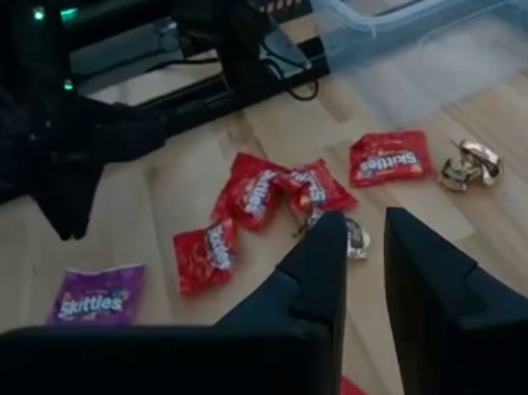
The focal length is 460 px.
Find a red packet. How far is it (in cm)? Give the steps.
Location: (387, 154)
Edges: (350, 162), (428, 151)
Size in pixels = sqrt((428 - 350)^2 + (162 - 151)^2) = 79 px
Actual size: about 8.2 cm
Depth = focal length * actual size / size in pixels = 460 * 8.2 / 79 = 47.7 cm
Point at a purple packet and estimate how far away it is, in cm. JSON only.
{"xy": [98, 297], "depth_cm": 40.8}
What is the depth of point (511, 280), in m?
0.361
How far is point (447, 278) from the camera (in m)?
0.069
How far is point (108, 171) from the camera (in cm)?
55.5
